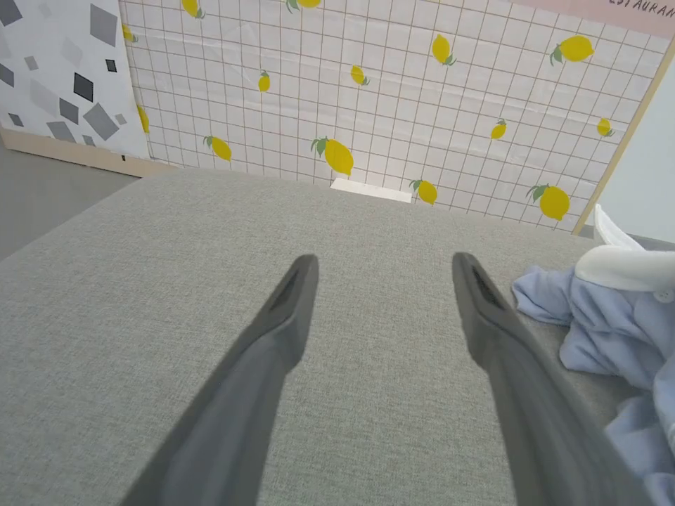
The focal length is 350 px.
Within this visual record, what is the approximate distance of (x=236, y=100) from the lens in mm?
908

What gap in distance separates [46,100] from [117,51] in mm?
336

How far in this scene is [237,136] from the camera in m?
0.97

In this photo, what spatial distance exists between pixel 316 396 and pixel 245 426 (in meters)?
0.15

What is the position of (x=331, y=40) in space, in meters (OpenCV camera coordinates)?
(-0.014, -0.490, 0.768)

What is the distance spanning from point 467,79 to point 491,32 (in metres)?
0.10

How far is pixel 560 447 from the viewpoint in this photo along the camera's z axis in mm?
51

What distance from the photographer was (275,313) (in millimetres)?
87

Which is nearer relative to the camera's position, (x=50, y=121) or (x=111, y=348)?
(x=111, y=348)

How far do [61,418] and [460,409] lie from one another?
0.22 metres

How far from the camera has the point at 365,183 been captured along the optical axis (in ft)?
3.13

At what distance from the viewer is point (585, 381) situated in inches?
8.52

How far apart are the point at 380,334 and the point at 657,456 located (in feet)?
0.55

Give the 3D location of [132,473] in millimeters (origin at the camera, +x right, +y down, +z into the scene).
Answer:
(-98, 105, 172)

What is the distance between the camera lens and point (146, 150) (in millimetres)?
1066

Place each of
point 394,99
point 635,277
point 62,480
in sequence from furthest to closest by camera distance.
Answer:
point 394,99 → point 635,277 → point 62,480

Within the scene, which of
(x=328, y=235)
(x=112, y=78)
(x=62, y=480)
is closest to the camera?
(x=62, y=480)

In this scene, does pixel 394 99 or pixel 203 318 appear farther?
pixel 394 99

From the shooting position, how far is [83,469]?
17.2cm

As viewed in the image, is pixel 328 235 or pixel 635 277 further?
pixel 328 235

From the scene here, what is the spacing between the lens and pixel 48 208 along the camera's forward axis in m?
1.00

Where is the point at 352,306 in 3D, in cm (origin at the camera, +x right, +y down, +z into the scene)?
(1.2, 4.0, 26.0)

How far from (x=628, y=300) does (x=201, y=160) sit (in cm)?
105.8
